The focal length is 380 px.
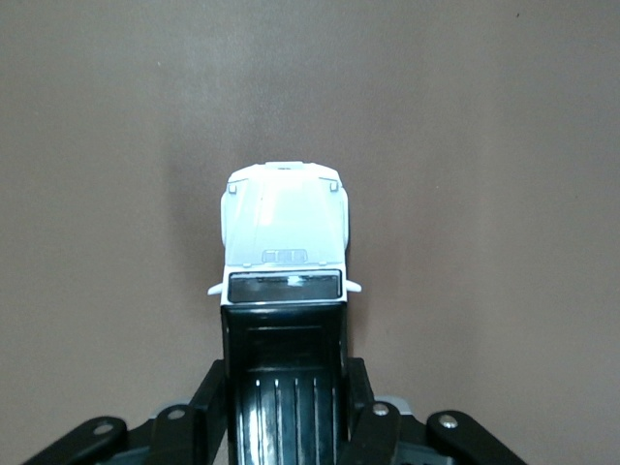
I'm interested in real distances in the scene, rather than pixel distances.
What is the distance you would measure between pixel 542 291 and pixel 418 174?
8.4 cm

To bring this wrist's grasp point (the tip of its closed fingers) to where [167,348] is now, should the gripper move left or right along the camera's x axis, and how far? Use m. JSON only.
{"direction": "left", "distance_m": 0.058}

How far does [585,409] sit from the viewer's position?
0.188m

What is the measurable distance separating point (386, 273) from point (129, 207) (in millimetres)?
122

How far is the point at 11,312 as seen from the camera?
0.558ft

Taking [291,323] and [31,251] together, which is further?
[31,251]

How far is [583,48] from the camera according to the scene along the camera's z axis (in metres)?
0.175

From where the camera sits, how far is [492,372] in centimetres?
18.4

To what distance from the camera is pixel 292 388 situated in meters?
0.125

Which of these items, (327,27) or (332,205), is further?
(327,27)

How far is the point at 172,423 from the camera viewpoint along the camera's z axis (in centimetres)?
11.0

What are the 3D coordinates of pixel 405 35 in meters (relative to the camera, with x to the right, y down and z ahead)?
(0.042, -0.092, 0.170)

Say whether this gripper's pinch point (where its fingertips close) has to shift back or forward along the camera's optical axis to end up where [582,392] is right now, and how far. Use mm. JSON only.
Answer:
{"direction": "forward", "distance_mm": 23}

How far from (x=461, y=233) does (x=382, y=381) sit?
0.264 ft

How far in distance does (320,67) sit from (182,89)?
0.205 feet

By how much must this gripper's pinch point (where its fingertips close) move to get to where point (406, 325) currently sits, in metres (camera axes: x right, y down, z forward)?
(0.055, -0.020, 0.016)

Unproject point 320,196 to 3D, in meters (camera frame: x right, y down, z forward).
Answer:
(0.003, -0.015, 0.141)

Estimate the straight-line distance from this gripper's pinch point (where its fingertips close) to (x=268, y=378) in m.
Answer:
0.042

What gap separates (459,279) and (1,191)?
8.42 inches

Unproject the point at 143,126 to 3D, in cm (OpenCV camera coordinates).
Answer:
(-7.6, -4.9, 16.7)

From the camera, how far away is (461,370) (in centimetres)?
18.3

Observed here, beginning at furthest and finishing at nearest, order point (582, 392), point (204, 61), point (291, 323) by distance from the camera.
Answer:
1. point (582, 392)
2. point (204, 61)
3. point (291, 323)

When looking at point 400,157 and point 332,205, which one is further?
point 400,157

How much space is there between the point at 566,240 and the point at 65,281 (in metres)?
0.238

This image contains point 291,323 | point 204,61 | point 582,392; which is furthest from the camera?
point 582,392

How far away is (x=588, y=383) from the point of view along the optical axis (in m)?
0.187

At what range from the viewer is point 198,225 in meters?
0.172
